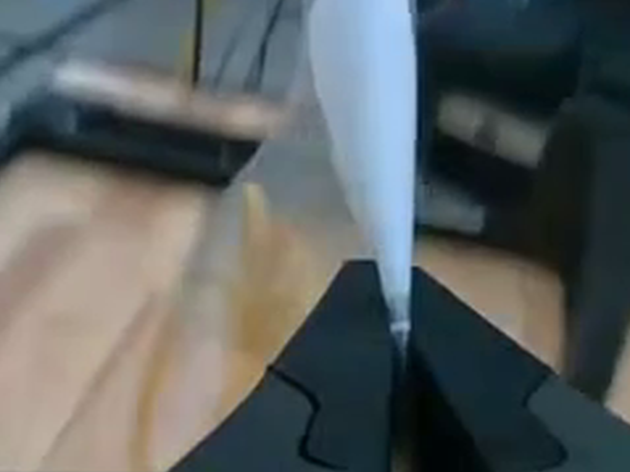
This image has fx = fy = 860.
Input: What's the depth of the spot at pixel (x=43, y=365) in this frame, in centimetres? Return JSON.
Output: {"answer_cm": 43.1}
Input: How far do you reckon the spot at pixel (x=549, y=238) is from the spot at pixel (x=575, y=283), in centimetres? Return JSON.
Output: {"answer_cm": 2.8}
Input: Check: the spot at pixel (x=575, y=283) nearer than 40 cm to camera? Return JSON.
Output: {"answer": true}
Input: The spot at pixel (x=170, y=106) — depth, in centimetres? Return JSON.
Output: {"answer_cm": 69.4}
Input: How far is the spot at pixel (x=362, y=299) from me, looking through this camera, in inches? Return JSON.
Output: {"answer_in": 3.7}
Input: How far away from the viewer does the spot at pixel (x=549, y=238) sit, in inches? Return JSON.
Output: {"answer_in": 8.1}
